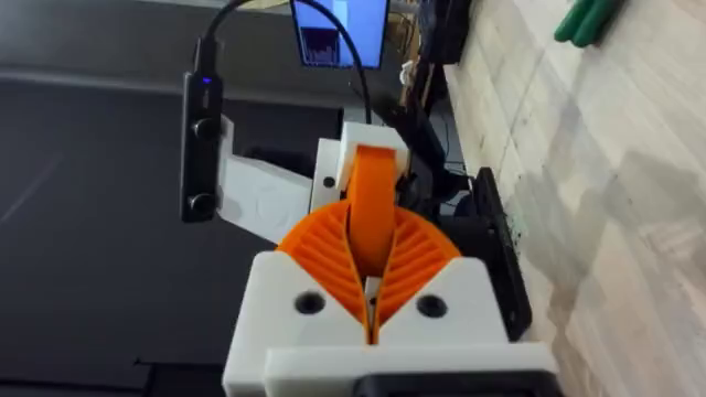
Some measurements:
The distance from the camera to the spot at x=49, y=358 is 1.94 m.
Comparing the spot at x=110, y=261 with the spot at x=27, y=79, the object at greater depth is the spot at x=27, y=79.
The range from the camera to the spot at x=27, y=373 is 1.90 m.
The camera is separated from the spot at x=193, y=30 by 3.13 m.
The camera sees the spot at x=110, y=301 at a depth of 2.13 m.
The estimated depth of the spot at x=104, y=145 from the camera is 2.92 m.
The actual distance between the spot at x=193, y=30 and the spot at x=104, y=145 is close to 1.10 m.
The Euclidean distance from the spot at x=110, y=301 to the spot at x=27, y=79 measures 2.40 m.
